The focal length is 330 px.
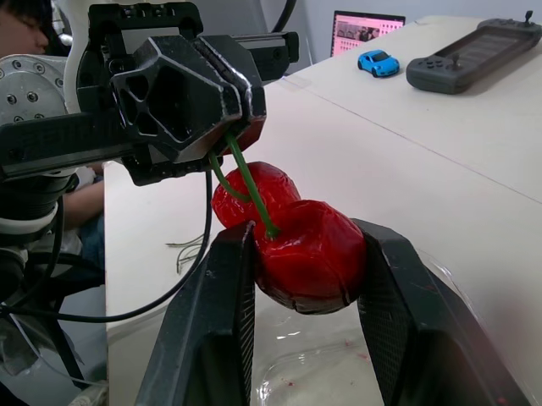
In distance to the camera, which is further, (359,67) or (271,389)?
(359,67)

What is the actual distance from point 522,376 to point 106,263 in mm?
393

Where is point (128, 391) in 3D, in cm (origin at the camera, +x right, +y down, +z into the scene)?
(-11.0, 14.7, 25.7)

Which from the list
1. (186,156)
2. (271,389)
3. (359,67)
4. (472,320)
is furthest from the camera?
(359,67)

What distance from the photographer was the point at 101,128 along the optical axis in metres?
0.109

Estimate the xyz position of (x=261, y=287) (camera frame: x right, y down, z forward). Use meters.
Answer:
(-0.002, 0.021, 0.081)

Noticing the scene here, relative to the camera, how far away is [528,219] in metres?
0.265

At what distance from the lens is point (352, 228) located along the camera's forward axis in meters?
0.078

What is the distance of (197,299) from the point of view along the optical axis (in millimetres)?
62

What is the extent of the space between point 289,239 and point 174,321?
30 mm

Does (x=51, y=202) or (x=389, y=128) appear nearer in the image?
(x=51, y=202)

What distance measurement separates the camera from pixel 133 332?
295 mm

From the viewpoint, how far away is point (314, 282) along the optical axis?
7.2 centimetres

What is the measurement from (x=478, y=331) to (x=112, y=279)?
375 millimetres

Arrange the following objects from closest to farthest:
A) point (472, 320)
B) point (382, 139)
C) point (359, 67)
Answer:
point (472, 320)
point (382, 139)
point (359, 67)

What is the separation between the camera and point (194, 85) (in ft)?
0.219

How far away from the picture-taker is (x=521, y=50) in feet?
1.511

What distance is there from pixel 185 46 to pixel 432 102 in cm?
45.8

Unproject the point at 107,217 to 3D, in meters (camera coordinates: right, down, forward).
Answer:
(-0.225, 0.020, 0.462)

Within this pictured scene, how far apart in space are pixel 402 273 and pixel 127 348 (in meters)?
0.290

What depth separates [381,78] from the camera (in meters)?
0.550

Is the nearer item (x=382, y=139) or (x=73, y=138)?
(x=73, y=138)
